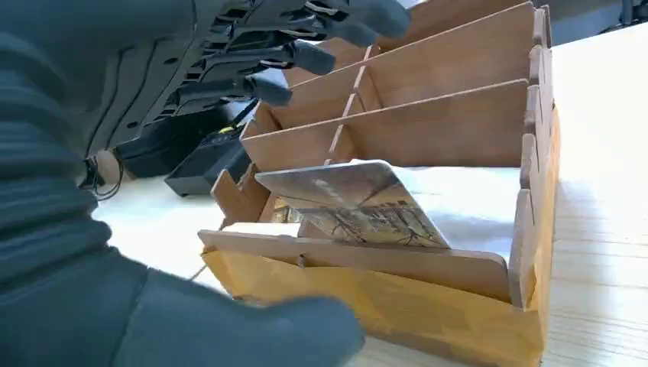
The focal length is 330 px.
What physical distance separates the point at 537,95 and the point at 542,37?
3.9cm

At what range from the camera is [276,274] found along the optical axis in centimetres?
19.7

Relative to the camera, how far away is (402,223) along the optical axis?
0.119 metres

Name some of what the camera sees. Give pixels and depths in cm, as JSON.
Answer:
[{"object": "picture card", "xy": [355, 206], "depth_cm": 11.9}]

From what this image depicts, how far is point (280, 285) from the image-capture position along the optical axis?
0.203m

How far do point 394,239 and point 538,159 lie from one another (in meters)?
0.068

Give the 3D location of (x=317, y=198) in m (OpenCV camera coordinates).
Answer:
(-0.005, 0.003, 0.124)

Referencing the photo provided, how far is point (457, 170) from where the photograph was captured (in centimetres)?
16.9

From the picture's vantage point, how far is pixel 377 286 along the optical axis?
0.153 m

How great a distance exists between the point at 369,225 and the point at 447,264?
32mm

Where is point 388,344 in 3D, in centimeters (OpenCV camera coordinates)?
(3.1, 8.6, 18.2)

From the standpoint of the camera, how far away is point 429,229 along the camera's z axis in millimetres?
116

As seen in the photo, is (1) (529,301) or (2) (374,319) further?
(2) (374,319)

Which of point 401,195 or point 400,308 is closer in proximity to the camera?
point 401,195

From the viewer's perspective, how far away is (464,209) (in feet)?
0.473

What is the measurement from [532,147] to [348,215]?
0.244 ft

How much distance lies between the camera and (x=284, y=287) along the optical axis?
20.3 cm
